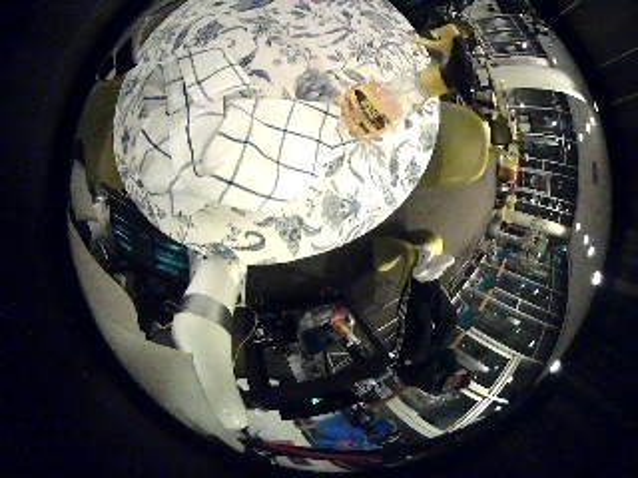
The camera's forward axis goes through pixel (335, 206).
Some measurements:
What's the z-distance of the orange-rimmed disc at pixel 369,108 from the camera? (in centimeters)
20.8
How much larger is the depth of the floral-clothed table at pixel 329,200 than that of the checked cloth at pixel 264,150? (in centimeters)
10.4
From the camera's point of view, which is nearer: the spot at pixel 381,206 or the spot at pixel 314,210?
spot at pixel 314,210
Give the depth of the spot at pixel 278,279 relative to the camera. (in centimeters)
105.7
what is distance of the spot at pixel 359,283 to the camera
(in centimeters)
143.4
What is the depth value of the spot at pixel 280,214? (in centimeters)
25.8
